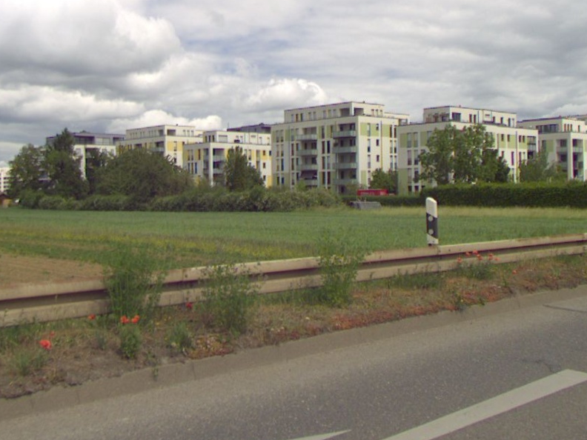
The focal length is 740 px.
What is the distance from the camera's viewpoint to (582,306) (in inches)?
369

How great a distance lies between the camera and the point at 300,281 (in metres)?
7.50

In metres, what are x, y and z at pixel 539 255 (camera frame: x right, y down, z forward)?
(3.36, 0.44, 10.93)

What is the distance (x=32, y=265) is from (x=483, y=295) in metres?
22.2

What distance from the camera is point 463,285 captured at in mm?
8867

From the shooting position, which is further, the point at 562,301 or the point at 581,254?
the point at 581,254

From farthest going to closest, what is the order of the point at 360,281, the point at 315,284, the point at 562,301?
the point at 562,301, the point at 360,281, the point at 315,284

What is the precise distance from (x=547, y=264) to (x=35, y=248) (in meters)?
29.5

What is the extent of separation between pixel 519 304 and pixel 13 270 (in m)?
21.4

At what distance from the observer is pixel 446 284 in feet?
28.6

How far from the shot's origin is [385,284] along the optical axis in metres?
8.47

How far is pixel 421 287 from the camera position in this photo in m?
8.34

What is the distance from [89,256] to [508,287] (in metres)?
23.9

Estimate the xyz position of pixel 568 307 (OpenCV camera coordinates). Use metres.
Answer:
(3.12, 0.94, 9.17)

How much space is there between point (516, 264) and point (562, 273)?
0.56 meters

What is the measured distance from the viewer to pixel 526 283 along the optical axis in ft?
31.3

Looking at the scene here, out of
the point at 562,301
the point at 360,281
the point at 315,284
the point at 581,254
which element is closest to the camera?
the point at 315,284

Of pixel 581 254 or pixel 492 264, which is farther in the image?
pixel 581 254

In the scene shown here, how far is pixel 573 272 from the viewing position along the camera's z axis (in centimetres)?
1047

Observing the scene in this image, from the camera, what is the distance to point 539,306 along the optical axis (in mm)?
9176

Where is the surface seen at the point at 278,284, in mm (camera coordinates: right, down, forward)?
(-171, 595, 7296)

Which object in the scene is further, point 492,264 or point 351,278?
point 492,264

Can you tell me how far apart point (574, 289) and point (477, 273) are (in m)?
1.43
